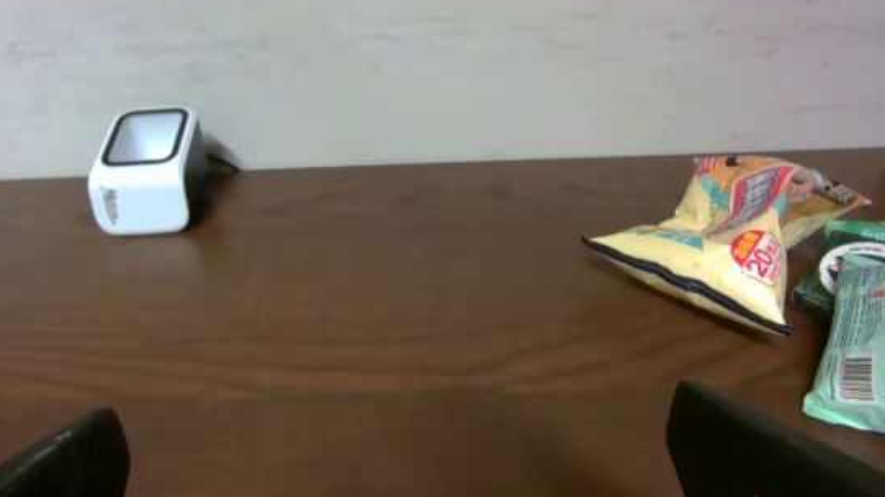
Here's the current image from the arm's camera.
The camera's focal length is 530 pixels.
Input: Sideways move to line up with the snack bag seen at [858, 398], please.
Output: I'd say 24.8 centimetres right.
Input: Current distance from fingertips to the yellow chip bag seen at [709, 257]?
Output: roughly 32.3 centimetres
Input: Is the gripper going to be short of the snack bag seen at [858, 398] even after moving 20 centimetres in the direction it points? Write 1 for yes and 0 for no.
Output: 0
